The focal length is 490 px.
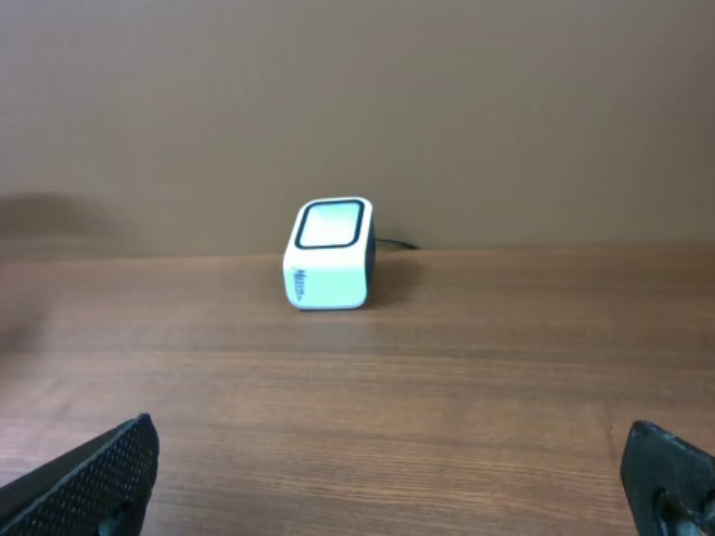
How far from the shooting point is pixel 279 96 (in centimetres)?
59.3

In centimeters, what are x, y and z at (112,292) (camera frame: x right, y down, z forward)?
(-31.7, 3.2, 65.0)

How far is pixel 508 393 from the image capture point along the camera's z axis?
37.1 centimetres

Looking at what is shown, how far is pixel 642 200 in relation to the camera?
546mm

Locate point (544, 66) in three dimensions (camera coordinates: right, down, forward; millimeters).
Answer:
(203, -219, 508)

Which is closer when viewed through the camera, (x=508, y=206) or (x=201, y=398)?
(x=201, y=398)

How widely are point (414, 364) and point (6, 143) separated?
2.211 feet

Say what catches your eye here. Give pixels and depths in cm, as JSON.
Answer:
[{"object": "scanner", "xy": [328, 252], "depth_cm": 51.3}]

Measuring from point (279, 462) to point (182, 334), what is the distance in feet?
0.768

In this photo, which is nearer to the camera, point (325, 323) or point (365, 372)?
point (365, 372)

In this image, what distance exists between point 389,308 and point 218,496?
0.252 meters

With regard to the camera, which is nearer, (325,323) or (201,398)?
(201,398)

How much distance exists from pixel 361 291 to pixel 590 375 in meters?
0.236

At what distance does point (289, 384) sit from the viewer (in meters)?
0.421

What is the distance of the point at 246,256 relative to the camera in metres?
0.700

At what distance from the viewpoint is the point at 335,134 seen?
598mm

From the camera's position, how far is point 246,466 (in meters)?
0.344

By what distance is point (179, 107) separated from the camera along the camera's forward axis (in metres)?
0.630
